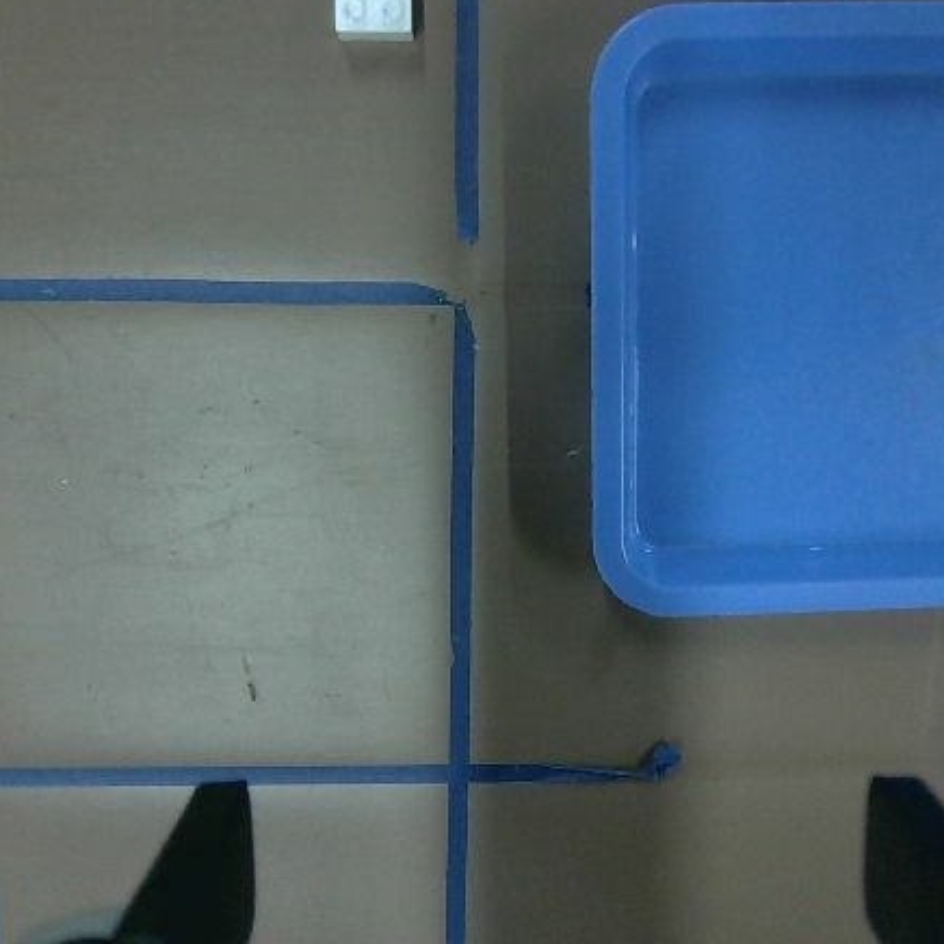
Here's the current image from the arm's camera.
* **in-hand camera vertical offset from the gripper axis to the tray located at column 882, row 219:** Up 121 millimetres.
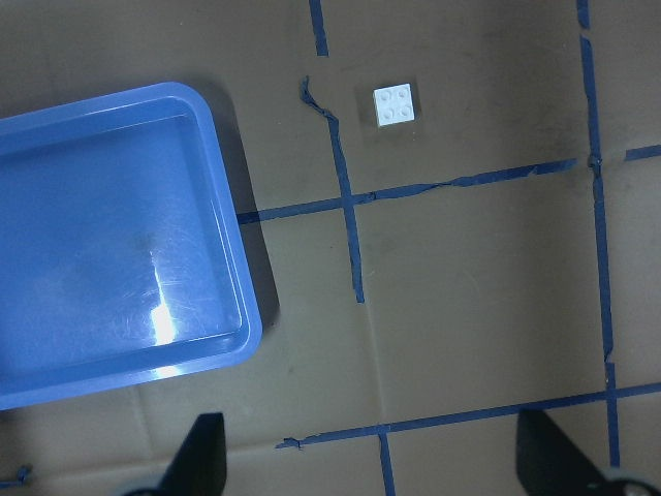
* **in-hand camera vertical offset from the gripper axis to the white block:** Up 162 millimetres.
